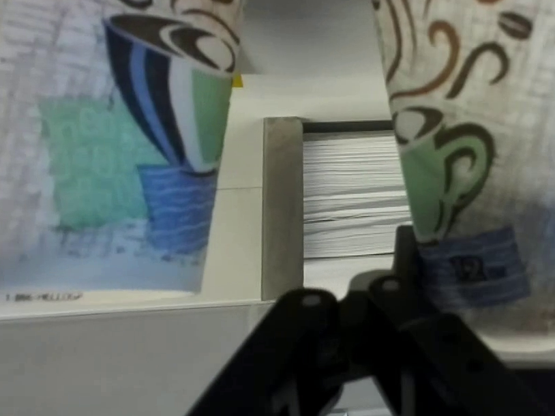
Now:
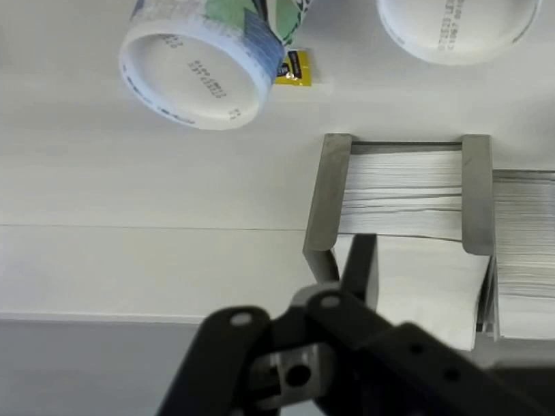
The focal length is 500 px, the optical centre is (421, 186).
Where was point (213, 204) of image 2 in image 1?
hidden
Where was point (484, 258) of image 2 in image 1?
hidden
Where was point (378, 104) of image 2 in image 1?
[338, 89]
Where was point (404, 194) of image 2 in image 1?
[379, 197]
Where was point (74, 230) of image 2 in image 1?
out of view
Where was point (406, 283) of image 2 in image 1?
hidden
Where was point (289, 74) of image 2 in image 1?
hidden
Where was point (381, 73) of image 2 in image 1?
[345, 62]
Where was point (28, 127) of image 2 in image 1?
out of view
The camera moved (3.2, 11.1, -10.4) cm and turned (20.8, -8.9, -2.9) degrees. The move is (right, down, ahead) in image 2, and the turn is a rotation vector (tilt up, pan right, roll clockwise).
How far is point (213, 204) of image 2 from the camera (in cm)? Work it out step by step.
Same point in image 1: hidden, so can't triangulate
Depth by eye ≈ 52.1 cm
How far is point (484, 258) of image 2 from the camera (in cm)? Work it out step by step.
Same point in image 1: hidden, so can't triangulate
Depth by eye ≈ 37.3 cm
